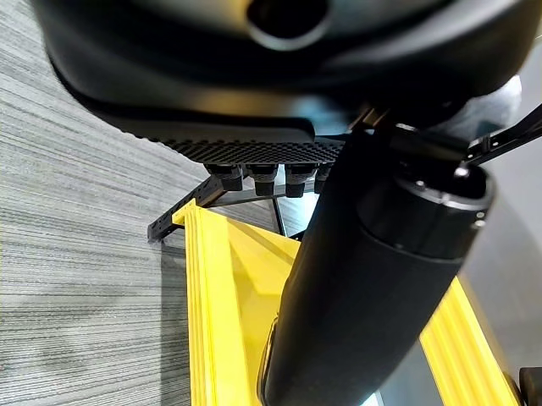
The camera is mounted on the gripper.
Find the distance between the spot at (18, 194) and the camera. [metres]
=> That's 0.504 m.
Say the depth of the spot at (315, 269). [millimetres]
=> Roughly 72 mm.
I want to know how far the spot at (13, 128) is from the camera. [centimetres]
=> 54.1 cm.
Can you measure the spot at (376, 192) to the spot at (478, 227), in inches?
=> They're about 0.9 in apart.
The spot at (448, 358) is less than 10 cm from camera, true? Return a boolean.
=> False
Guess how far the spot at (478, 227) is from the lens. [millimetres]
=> 55 mm or so.
